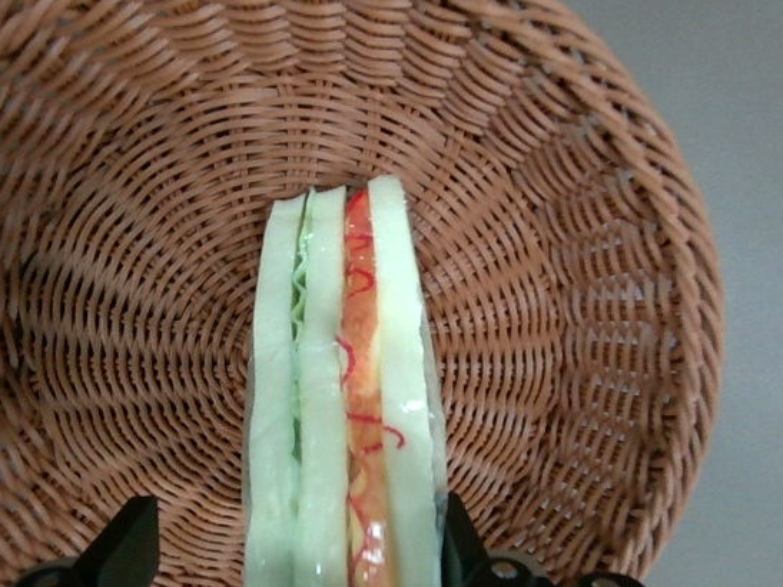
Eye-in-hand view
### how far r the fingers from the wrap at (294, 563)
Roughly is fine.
approximately 1 inch

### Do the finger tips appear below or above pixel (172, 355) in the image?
below

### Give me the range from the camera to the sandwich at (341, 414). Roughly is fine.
approximately 6 inches

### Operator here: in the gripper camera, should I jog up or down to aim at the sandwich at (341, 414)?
up

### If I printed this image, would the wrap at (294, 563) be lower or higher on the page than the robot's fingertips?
lower

